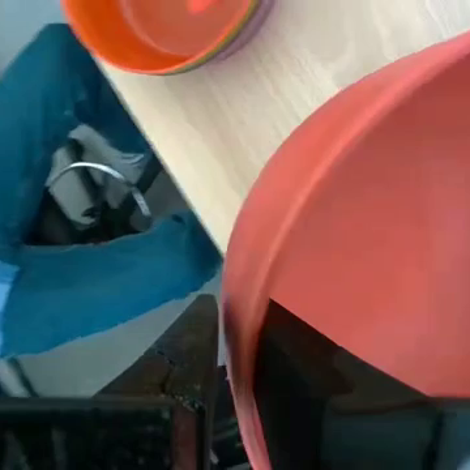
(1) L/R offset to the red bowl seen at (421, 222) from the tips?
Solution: My estimate is 69 millimeters to the right.
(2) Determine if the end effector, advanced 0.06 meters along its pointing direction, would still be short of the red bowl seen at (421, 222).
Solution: no
